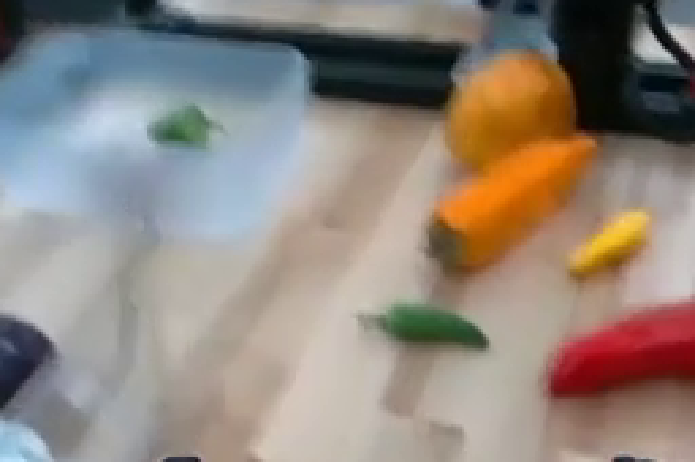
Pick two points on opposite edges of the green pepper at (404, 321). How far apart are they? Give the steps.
True span ≈ 6.0 cm
Endpoints: (362, 318), (478, 328)
Span in pixels = sqrt((478 - 362)^2 + (328 - 318)^2) = 116 px
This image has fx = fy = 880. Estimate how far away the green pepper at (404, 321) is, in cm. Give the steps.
Distance = focal length * true span / span in pixels = 880 * 6.0 / 116 = 45.5 cm
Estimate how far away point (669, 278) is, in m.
0.460
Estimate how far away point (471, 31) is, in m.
0.687
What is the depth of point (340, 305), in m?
0.463
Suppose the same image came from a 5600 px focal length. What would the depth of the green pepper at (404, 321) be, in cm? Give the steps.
Distance = focal length * true span / span in pixels = 5600 * 6.0 / 116 = 289.7 cm
